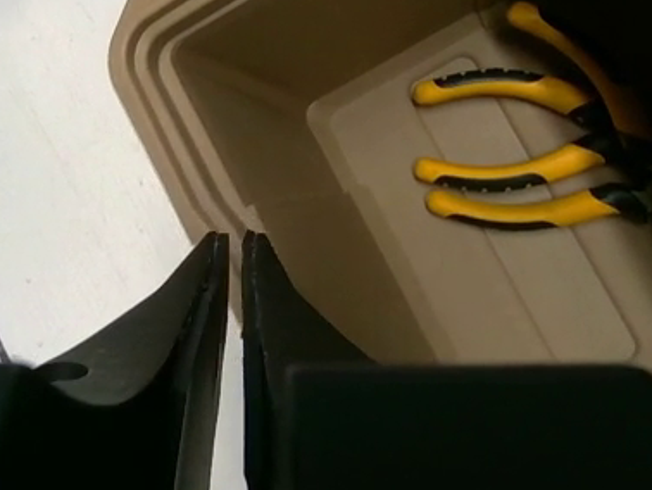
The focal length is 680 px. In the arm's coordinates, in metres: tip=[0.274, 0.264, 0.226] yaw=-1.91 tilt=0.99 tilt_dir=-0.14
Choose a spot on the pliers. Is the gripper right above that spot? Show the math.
Pliers: pixel (618, 138)
Where the gripper would land: (326, 239)
Error right in the picture ≈ 0.115 m
Error up in the picture ≈ 0.044 m
Picture right, in the arm's axes = (cos(yaw), sin(yaw)) = (cos(-1.91), sin(-1.91)) = (-0.333, -0.943)
Picture up, in the arm's axes = (-sin(yaw), cos(yaw)) = (0.943, -0.333)
Move = error right · picture right + error up · picture up = 0.115 · (-0.333, -0.943) + 0.044 · (0.943, -0.333) = (0.003, -0.123) m
Goal = tip + move = (0.274, 0.264) + (0.003, -0.123) = (0.277, 0.141) m
Length of the move = √(0.003² + (-0.123)²) = 0.123 m
Lined up (within 0.02 m)? 0.123 ≥ 0.02, so no
